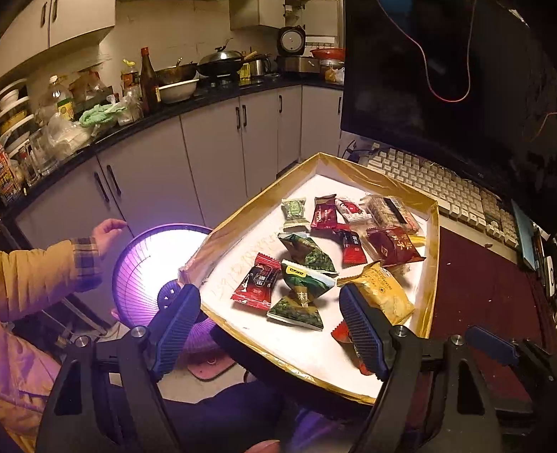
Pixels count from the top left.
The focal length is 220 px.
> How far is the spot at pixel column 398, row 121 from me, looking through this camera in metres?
0.371 m.
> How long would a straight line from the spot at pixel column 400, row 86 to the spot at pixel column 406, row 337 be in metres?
0.449 m.
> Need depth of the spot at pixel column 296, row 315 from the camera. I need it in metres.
0.193 m.
